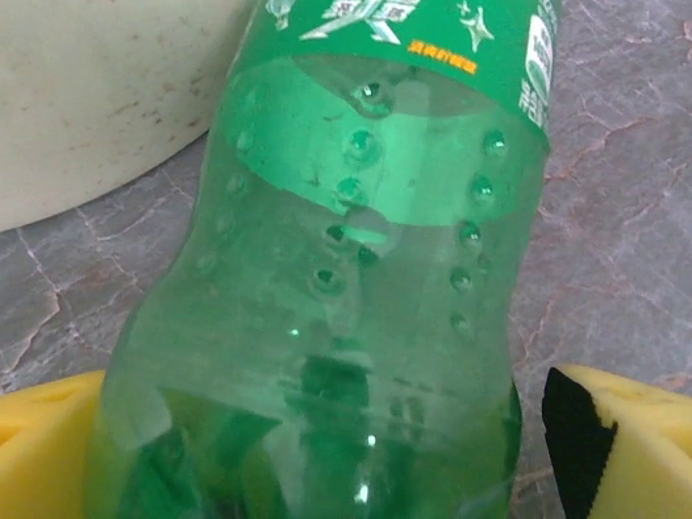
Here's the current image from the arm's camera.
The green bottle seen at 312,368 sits 36 millimetres from the gripper's fingertips.
